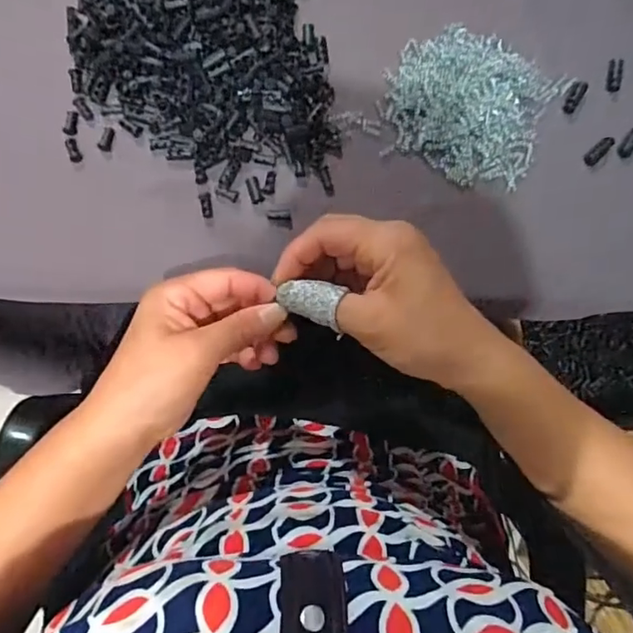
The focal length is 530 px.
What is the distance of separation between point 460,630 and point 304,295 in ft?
0.58

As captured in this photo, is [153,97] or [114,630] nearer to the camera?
[114,630]

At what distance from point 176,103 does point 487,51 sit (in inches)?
9.07

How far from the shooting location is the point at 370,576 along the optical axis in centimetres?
25.3

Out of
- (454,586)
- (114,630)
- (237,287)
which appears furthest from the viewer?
(237,287)

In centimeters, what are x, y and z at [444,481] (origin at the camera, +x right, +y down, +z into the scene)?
(10.2, 13.1, 42.3)

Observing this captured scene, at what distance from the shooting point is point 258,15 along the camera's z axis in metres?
0.38

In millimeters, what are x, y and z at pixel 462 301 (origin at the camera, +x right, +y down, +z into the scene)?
(79, -8, 291)

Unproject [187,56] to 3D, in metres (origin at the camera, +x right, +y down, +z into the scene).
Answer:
(-0.090, -0.180, 0.371)

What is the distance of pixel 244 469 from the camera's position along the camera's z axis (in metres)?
0.38

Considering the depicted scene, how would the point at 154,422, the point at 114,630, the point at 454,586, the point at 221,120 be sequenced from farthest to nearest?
the point at 221,120, the point at 154,422, the point at 454,586, the point at 114,630

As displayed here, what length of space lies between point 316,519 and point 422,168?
0.824ft

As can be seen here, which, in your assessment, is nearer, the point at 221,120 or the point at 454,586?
the point at 454,586

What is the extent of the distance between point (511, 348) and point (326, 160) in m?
0.19

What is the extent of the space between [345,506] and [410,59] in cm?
32.1

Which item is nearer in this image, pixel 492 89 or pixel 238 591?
pixel 238 591

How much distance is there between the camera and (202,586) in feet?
0.77

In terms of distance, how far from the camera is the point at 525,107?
39.8cm

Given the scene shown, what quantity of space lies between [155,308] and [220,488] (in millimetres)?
143

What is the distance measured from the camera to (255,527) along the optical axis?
307mm

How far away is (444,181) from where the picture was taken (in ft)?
1.27

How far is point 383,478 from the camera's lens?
391 millimetres

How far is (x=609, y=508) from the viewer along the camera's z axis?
1.005ft
